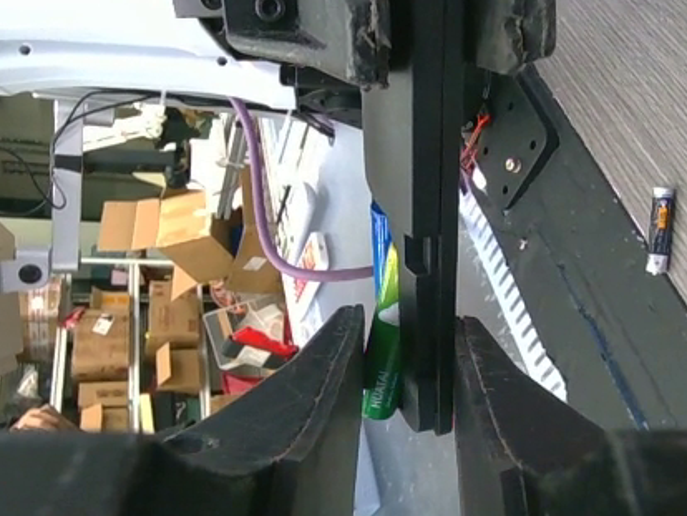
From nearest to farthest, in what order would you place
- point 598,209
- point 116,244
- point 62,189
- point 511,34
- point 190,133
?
point 511,34
point 598,209
point 62,189
point 190,133
point 116,244

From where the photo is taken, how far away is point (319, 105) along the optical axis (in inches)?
16.32

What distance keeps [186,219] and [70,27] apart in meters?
2.947

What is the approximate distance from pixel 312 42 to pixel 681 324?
0.819ft

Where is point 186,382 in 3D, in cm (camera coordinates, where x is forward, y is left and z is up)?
(367.8, 84.2, -67.6)

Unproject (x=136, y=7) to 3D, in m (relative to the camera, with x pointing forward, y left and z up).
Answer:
(0.302, 0.093, 0.113)

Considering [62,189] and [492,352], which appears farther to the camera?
[62,189]

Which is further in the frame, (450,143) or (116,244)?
(116,244)

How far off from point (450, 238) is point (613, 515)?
74mm

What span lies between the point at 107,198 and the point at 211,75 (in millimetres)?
3613

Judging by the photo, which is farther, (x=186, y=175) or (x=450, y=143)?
(x=186, y=175)

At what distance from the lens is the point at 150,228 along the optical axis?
3288 mm

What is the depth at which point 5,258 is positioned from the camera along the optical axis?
781 millimetres

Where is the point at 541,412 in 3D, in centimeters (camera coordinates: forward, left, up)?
(8.4, -2.6, -2.0)

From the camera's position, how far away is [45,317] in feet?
12.705

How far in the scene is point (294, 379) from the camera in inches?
3.92

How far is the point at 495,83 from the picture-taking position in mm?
442

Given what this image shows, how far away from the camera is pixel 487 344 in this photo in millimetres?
115

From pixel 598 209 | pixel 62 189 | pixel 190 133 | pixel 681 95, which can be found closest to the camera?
pixel 681 95

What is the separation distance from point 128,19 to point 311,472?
0.286 metres

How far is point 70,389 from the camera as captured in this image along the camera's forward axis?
3686 millimetres

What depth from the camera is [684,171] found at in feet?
0.969

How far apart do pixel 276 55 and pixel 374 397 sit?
0.075 m
